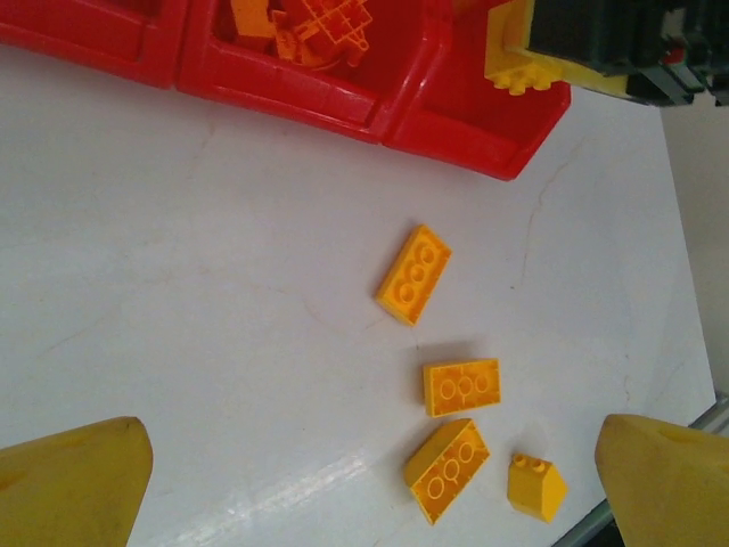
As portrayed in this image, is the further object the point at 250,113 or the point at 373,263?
the point at 373,263

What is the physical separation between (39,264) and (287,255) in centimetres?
12.1

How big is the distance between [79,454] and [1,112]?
198 mm

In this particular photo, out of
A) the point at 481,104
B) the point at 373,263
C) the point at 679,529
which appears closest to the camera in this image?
the point at 679,529

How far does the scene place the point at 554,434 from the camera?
0.379 m

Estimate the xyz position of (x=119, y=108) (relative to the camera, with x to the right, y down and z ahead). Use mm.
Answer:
(-124, -83, 224)

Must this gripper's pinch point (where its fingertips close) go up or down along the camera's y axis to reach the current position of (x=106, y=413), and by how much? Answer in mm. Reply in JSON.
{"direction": "down", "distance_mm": 31}

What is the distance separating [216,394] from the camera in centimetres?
23.6

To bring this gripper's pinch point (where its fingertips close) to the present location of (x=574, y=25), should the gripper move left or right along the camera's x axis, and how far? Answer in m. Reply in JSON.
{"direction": "right", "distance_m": 0.090}

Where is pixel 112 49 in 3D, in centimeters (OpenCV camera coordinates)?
(-11.0, -9.7, 19.3)

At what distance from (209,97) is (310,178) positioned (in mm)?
77

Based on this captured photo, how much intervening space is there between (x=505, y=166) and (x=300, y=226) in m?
0.158

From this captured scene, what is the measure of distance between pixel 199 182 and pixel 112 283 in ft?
0.225

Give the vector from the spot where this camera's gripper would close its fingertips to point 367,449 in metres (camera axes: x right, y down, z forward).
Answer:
(0.000, 0.076, 0.187)

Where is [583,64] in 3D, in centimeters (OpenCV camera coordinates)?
(9.7, -9.2, 19.6)

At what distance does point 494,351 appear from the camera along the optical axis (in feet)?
1.149

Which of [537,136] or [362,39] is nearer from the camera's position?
[362,39]

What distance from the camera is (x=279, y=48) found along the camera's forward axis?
0.819ft

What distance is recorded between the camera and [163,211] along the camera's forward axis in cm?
23.1

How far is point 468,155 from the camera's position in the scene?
1.000 ft

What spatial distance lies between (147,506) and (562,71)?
30.7 centimetres

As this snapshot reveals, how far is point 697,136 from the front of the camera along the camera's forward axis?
568 millimetres

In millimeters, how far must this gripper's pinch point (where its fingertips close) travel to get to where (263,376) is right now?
169

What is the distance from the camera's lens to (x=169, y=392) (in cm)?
22.4

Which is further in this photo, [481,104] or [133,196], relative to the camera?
[481,104]

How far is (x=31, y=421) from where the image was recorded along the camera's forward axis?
0.193 metres

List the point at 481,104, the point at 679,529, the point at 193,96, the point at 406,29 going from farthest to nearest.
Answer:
the point at 481,104, the point at 406,29, the point at 193,96, the point at 679,529
